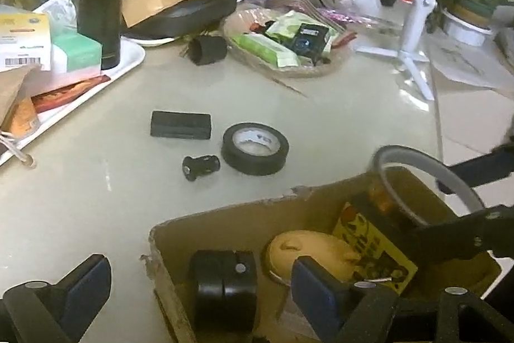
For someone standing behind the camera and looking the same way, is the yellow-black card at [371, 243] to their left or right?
right
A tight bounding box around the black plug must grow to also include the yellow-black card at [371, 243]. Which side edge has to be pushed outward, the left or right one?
right
